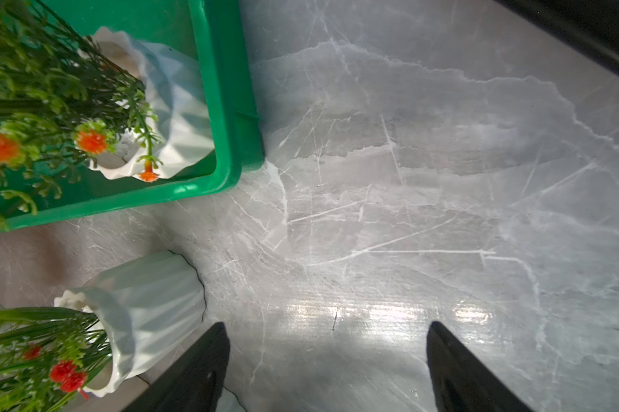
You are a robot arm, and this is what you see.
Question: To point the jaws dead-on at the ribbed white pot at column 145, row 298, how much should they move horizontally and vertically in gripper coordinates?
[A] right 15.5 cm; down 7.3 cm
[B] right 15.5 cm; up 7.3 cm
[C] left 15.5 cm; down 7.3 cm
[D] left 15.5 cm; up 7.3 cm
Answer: C

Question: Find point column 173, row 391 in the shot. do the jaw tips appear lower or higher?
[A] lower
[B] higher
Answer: B

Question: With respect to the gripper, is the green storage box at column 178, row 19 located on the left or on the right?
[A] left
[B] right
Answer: A

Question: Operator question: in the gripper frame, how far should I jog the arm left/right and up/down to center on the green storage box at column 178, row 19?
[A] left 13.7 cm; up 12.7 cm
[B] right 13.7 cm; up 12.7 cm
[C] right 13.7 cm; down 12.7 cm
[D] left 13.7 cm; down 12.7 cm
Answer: A

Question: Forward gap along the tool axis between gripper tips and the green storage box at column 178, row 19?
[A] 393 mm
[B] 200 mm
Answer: B

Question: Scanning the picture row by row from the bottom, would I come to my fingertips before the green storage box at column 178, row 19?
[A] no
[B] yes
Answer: B

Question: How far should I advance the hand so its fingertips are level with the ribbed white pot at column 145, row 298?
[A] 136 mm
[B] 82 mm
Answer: B

